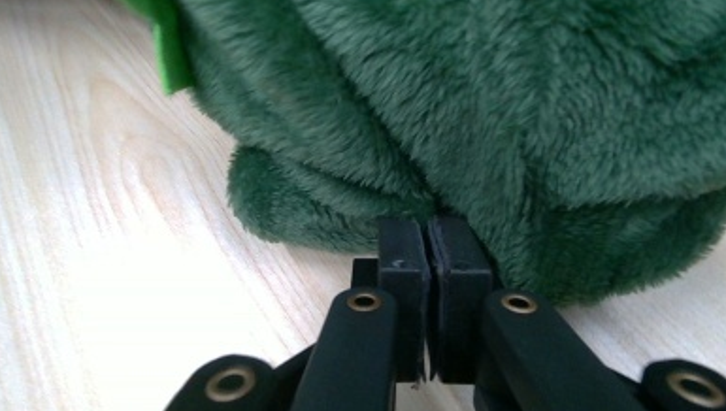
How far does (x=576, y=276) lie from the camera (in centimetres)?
7.9

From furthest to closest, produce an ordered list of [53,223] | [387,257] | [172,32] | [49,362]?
[53,223], [49,362], [172,32], [387,257]

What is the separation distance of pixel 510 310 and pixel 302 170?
50 millimetres

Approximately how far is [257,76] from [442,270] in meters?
0.055

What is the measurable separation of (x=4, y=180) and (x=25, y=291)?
49 mm

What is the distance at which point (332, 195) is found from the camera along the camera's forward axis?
0.292 feet

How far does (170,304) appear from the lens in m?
0.121

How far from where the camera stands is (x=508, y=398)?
0.207 feet

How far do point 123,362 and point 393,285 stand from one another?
0.089 m

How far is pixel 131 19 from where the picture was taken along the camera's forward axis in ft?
0.605

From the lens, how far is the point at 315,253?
0.401 feet

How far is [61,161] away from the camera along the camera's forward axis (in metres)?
0.152

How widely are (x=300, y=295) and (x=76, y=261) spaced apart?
7.5 centimetres

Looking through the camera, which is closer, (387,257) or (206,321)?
(387,257)

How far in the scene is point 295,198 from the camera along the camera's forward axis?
9.2 centimetres

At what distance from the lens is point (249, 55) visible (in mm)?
85

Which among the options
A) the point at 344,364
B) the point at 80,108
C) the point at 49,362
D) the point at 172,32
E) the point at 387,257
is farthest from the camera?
the point at 80,108

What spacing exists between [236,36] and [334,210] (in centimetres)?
4.1

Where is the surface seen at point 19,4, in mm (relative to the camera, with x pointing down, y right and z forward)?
(-96, -164, 201)

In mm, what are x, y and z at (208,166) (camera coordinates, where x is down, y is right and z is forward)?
(-13, -53, 141)

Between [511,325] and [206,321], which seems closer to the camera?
[511,325]

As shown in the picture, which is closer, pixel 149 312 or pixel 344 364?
pixel 344 364

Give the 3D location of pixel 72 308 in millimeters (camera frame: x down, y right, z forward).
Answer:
(31, -87, 125)
